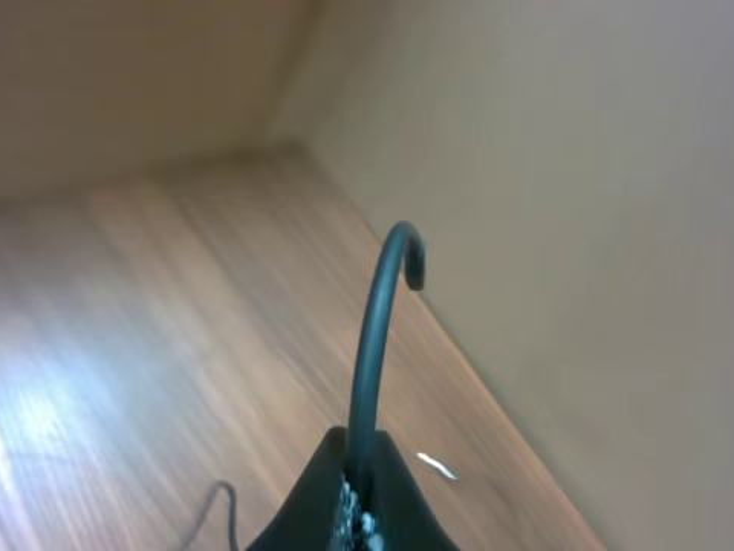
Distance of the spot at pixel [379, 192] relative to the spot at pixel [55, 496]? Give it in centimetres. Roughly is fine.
~58 centimetres
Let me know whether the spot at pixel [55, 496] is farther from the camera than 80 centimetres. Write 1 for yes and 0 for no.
0
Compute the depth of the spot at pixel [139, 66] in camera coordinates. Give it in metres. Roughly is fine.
That's 0.53 metres.
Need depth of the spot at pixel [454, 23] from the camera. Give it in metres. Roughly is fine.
It's roughly 0.63 metres from the lens.
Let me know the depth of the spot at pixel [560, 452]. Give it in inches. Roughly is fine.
30 inches, roughly.
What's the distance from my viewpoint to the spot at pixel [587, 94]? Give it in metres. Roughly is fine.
Maybe 0.55 metres.
